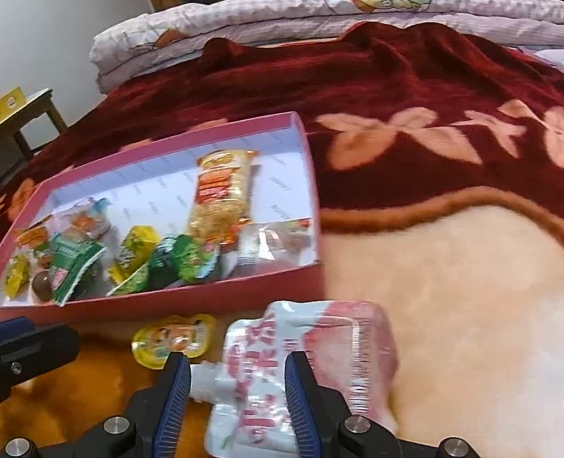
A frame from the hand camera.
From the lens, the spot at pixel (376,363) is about 11.5 cm away.
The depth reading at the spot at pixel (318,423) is 7.4 cm.
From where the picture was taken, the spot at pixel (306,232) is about 20.2 cm away.
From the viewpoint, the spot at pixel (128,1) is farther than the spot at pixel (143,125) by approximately 192.1 cm.
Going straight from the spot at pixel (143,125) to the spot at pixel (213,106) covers 10.2 cm.
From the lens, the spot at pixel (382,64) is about 49.9 cm away.
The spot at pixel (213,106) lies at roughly 45.3 cm from the camera.
